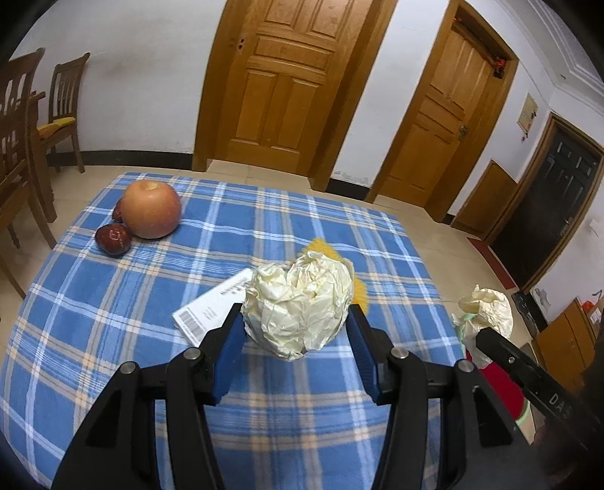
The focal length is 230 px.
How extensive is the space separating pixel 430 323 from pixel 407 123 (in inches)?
63.64

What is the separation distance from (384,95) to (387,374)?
1637 millimetres

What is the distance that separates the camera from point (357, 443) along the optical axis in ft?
0.453

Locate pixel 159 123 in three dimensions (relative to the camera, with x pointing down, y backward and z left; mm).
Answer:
(-816, -1145, 912)

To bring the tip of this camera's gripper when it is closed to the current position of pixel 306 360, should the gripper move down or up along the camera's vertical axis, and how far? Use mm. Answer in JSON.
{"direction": "down", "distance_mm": 64}

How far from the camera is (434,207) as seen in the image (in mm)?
2065

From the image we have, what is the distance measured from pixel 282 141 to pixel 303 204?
143.5 centimetres

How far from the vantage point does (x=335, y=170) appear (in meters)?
1.594

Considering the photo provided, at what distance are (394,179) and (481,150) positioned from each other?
944mm

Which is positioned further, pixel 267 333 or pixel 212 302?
pixel 212 302

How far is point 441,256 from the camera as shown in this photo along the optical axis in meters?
1.570

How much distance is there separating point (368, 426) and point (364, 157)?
165.4 cm

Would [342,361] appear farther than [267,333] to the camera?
Yes

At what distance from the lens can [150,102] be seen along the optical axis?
1.024 metres

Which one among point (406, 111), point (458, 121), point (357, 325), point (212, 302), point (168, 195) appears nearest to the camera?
point (357, 325)

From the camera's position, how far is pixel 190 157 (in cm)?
136.8

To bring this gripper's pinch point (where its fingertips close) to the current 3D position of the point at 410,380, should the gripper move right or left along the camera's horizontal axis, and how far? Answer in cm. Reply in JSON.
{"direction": "right", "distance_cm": 3.6}

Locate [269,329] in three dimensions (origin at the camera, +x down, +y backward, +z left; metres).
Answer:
(0.036, -0.098, 0.013)

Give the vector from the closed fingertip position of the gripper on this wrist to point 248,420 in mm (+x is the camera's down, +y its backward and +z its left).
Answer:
(94, -7, 38)

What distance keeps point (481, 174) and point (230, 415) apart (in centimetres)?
255.9

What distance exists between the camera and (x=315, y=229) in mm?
333

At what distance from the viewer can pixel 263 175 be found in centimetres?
163.6

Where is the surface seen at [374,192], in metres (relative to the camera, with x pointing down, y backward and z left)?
(-0.453, -1.761, -0.601)

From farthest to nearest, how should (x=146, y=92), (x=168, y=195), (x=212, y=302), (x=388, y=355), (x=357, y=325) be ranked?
1. (x=146, y=92)
2. (x=168, y=195)
3. (x=212, y=302)
4. (x=357, y=325)
5. (x=388, y=355)

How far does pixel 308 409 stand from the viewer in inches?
6.12

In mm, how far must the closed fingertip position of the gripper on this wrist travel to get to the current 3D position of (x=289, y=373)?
84

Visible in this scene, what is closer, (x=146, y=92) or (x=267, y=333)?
(x=267, y=333)
